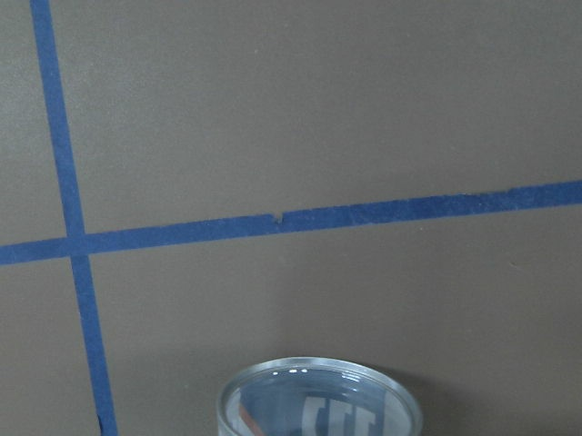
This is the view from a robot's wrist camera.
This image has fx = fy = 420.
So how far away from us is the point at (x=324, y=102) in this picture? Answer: The point at (x=324, y=102) appears at a camera distance of 0.185 meters.
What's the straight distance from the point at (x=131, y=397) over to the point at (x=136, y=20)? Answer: The segment joining the point at (x=131, y=397) and the point at (x=136, y=20) has a length of 0.179 meters.
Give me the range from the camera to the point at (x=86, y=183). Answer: The z-distance from the camera to the point at (x=86, y=183) is 0.202 meters.
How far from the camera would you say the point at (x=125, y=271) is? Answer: The depth at the point at (x=125, y=271) is 0.202 meters.
